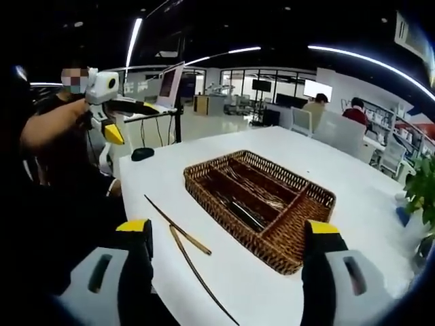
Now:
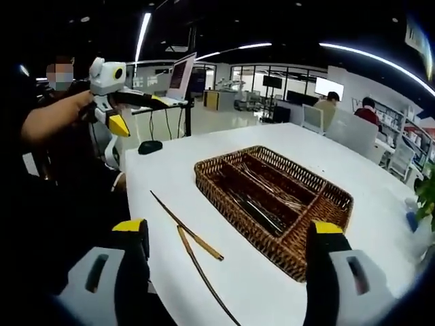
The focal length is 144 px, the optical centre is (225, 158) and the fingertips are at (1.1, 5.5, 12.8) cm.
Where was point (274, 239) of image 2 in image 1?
[255, 234]
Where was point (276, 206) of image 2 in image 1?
[259, 206]
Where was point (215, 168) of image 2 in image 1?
[202, 173]
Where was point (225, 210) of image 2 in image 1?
[212, 210]
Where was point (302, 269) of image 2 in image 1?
[284, 262]
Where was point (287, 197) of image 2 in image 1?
[270, 198]
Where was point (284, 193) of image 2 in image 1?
[268, 194]
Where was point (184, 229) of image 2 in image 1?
[175, 228]
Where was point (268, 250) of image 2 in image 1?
[252, 244]
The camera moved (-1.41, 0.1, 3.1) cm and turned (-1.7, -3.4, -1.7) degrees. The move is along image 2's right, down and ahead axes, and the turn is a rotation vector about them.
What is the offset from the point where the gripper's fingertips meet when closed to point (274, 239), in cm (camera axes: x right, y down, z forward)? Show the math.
Match in image 1: (255, 234)
Lens distortion: too large to triangulate
Depth by eye ≈ 17.7 cm
Right of the camera ≈ 7.2 cm
Down from the camera ≈ 11.8 cm
From the fingertips = (right, down, depth) − fingertips = (7.2, 11.8, 17.7) − (1.1, 5.5, 12.8) = (6.1, 6.3, 4.9) cm
Between the fingers? no
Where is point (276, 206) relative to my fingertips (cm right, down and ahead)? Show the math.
Match in image 1: (259, 206)
Lens distortion: too large to triangulate
Depth by eye ≈ 26.6 cm
Right of the camera ≈ 10.3 cm
Down from the camera ≈ 9.7 cm
From the fingertips = (right, down, depth) − fingertips = (10.3, 9.7, 26.6) − (1.1, 5.5, 12.8) = (9.2, 4.2, 13.8) cm
Between the fingers? no
